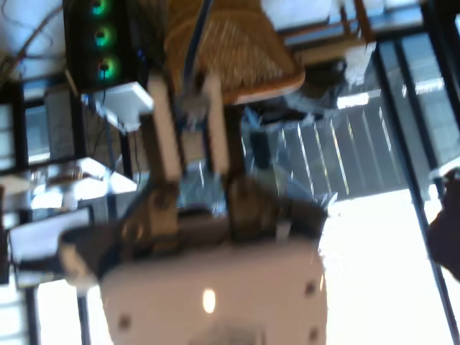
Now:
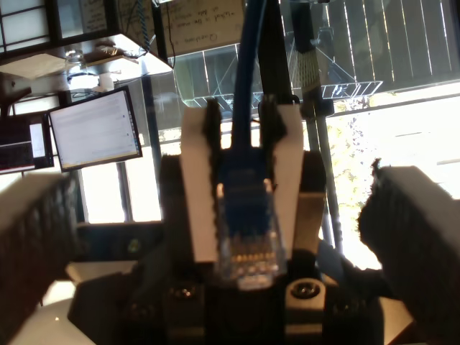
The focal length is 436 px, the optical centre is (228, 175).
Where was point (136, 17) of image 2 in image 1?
[103, 140]
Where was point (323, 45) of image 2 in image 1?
[280, 162]
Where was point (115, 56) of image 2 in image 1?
[81, 178]
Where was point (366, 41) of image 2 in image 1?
[319, 159]
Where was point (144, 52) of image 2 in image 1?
[110, 171]
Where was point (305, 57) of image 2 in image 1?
[265, 173]
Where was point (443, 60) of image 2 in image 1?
[391, 174]
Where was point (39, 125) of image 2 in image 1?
out of view
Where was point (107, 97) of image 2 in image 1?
[69, 216]
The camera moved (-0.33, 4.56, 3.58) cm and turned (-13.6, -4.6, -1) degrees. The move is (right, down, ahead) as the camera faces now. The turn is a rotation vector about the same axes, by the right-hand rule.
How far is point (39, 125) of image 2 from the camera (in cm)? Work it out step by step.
In image 1: out of view, so can't triangulate
Depth by eye ≈ 231.7 cm
